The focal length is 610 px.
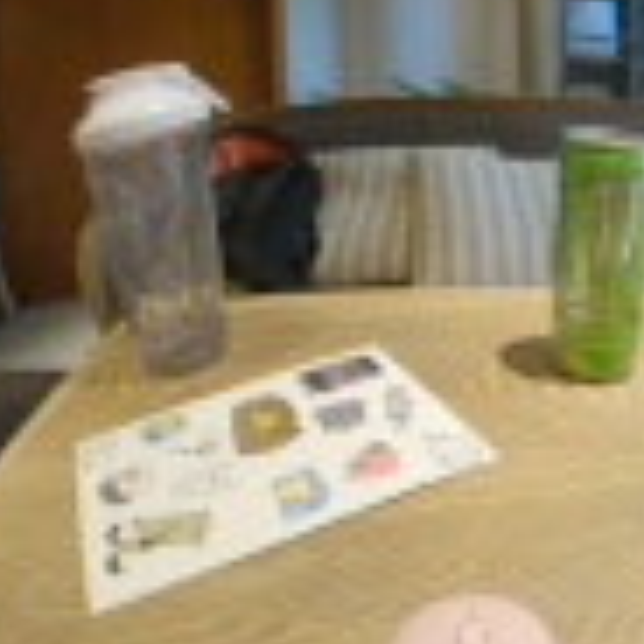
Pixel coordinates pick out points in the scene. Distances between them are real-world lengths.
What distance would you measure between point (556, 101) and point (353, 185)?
50.5 cm

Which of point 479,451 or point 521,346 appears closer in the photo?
point 479,451

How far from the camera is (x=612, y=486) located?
0.863 ft

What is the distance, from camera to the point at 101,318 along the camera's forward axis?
3.859ft

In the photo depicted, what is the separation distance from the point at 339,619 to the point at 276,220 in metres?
1.055

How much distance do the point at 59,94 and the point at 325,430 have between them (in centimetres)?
308.3

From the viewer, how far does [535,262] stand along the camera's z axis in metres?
1.013

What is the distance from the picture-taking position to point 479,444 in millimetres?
308

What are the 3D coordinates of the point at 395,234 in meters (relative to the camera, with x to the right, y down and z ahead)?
(0.134, -0.169, 1.159)

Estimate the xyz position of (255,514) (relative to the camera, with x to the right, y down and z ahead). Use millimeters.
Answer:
(-34, 91, 286)

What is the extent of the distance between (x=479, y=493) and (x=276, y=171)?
3.854 feet

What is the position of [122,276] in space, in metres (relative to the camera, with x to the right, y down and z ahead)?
(-0.139, -0.036, 0.410)

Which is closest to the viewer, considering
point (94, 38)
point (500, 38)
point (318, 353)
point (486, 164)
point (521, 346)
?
point (521, 346)

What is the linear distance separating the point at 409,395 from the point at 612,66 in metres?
2.324

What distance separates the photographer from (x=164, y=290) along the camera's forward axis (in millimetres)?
408

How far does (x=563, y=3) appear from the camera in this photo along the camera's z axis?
2.049 meters

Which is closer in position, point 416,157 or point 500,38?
point 416,157

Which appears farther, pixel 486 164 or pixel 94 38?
pixel 94 38

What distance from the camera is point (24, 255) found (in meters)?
3.056

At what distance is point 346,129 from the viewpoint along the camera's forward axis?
142.3cm

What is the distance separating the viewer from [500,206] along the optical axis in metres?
1.092

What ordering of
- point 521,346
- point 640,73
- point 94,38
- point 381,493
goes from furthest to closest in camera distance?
1. point 94,38
2. point 640,73
3. point 521,346
4. point 381,493

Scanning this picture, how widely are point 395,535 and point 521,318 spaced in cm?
23.8
